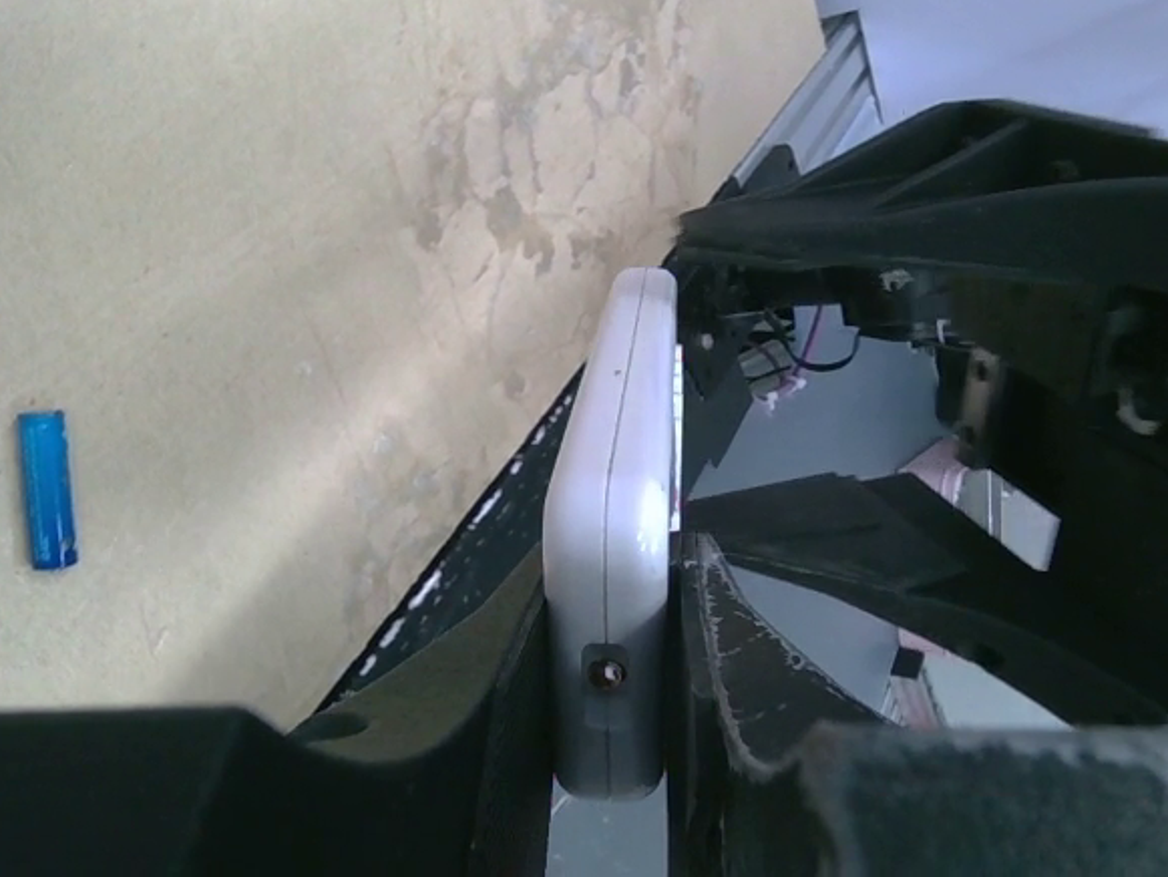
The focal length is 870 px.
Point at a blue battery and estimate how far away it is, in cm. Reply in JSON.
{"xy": [43, 439], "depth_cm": 22.7}
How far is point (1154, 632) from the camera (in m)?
0.179
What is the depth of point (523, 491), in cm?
39.6
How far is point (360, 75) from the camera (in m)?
0.319
